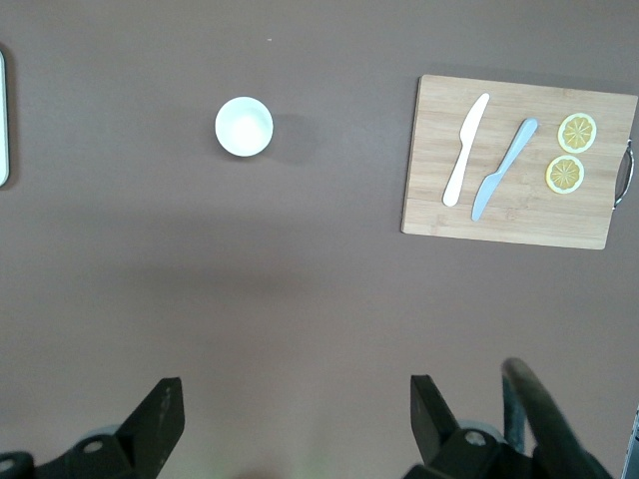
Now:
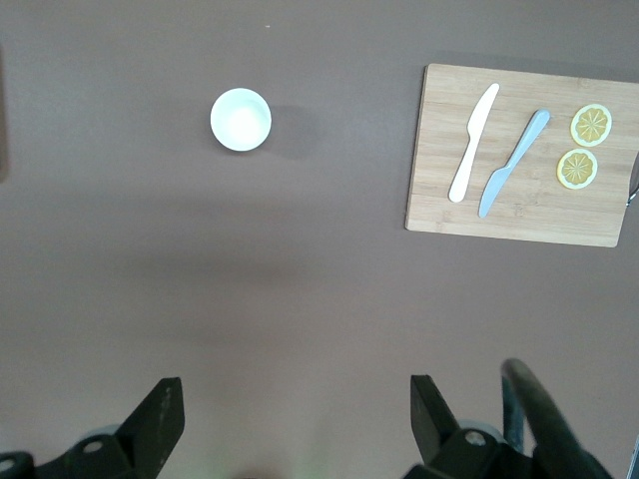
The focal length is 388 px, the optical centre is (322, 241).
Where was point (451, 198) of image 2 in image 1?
[445, 202]
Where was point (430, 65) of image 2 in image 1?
[424, 76]
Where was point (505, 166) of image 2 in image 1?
[496, 171]
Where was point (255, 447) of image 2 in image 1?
[255, 448]
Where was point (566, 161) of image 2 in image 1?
[554, 167]
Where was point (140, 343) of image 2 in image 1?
[143, 344]
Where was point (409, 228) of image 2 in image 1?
[405, 231]
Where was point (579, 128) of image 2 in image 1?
[566, 135]
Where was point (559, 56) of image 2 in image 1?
[545, 68]
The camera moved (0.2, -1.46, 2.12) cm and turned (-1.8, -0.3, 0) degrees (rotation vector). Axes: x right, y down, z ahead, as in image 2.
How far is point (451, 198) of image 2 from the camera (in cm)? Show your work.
In image 1: (445, 202)
Lens distortion: small
Without the rotation = (445, 202) rotated by (1.8, 0.3, 0) degrees = (448, 190)
Parallax in y = 190 − 198 = -8 px, too small to triangulate
Depth ≈ 57.7 cm
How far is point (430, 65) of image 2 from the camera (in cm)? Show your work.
In image 1: (424, 76)
Lens distortion: small
Without the rotation = (424, 76) rotated by (1.8, 0.3, 0) degrees = (428, 61)
Parallax in y = 61 − 65 = -4 px, too small to triangulate
Depth ≈ 53.7 cm
